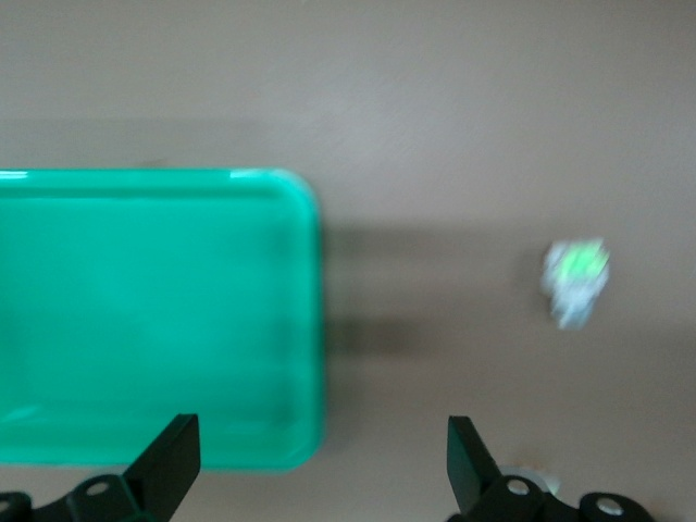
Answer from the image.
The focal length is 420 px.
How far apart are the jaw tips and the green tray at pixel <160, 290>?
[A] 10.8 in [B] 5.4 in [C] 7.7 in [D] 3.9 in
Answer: A
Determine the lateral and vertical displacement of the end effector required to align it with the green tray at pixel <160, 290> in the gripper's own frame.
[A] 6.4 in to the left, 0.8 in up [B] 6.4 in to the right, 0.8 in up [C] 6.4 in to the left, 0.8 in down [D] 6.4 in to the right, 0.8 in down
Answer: A
